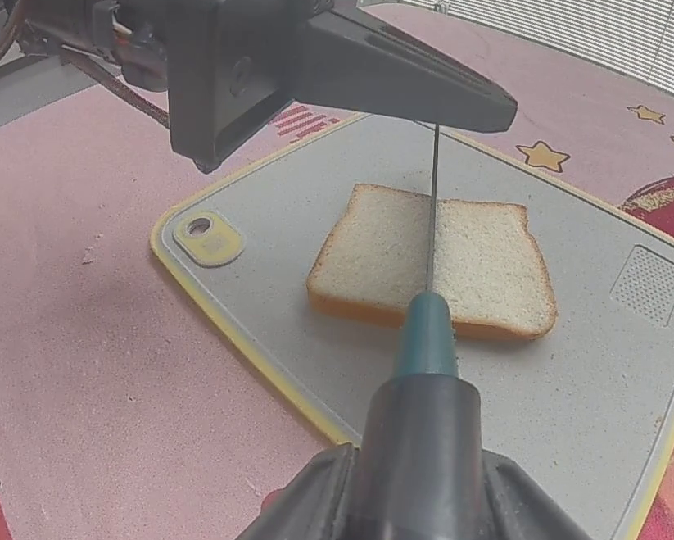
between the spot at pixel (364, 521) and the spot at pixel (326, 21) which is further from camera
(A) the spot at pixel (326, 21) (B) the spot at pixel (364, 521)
(A)
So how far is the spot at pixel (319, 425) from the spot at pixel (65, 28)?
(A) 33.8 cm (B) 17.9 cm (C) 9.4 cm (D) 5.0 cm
(B)
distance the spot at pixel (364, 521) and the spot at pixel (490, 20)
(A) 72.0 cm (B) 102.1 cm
(B)
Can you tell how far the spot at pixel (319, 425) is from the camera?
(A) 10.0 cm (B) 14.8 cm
(B)
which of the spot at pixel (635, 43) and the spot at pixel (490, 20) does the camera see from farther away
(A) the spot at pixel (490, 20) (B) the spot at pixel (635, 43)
(A)
